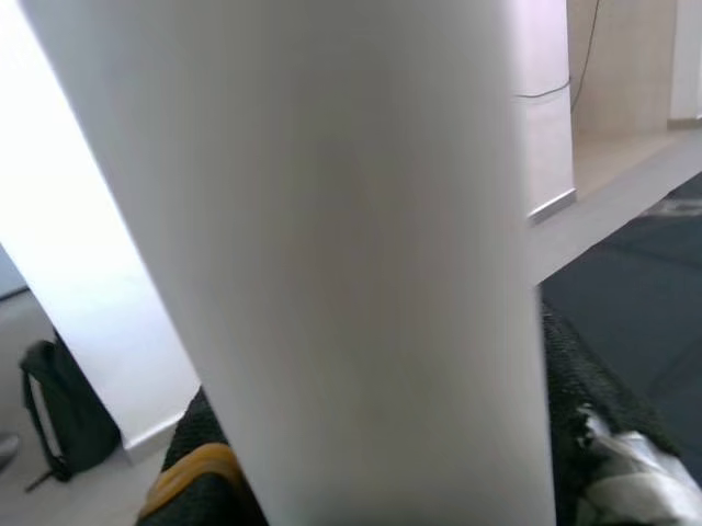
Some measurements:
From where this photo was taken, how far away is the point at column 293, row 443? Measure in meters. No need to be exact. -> Maybe 0.06 m.
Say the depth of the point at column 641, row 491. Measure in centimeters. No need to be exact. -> The depth is 6 cm.
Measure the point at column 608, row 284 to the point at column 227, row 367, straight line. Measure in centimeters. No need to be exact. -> They're about 40 cm apart.
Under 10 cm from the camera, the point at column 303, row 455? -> yes
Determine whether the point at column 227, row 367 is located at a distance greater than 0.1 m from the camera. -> no
